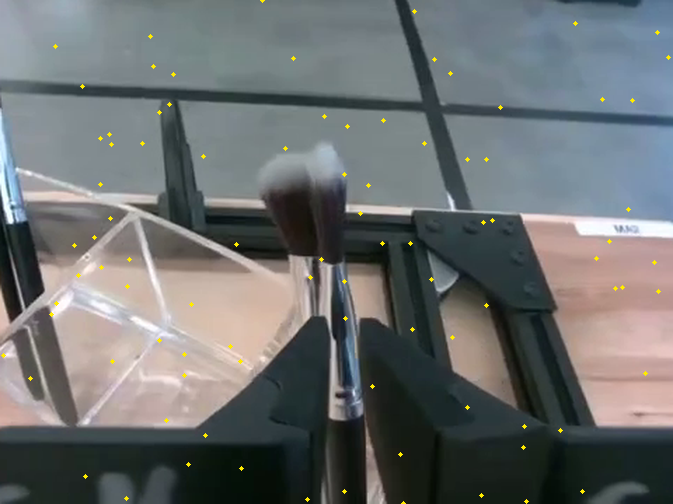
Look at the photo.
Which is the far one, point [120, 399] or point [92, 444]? point [120, 399]
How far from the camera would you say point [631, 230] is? approximately 11.6 inches
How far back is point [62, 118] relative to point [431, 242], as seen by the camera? approximately 51.1 inches
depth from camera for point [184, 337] approximately 8.1 inches
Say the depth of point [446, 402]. approximately 2.6 inches
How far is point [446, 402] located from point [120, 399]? approximately 6.2 inches
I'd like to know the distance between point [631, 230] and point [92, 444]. approximately 13.0 inches
